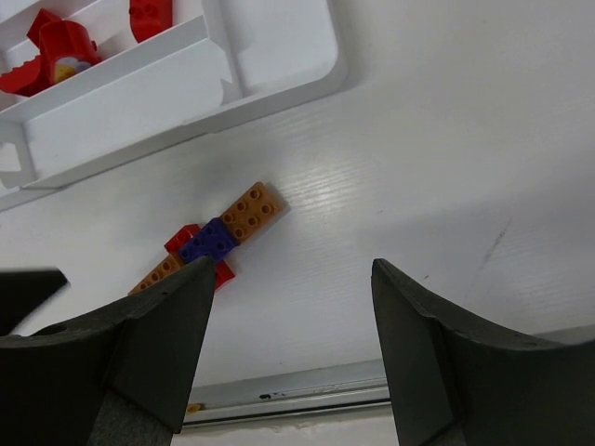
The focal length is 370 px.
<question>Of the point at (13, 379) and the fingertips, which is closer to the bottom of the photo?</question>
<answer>The point at (13, 379)</answer>
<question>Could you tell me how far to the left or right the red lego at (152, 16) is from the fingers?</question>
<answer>Left: 13.0 cm</answer>
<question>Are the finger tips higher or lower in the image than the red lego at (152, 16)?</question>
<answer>Lower</answer>
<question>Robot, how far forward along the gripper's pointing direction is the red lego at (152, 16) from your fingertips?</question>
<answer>Approximately 25.6 cm</answer>
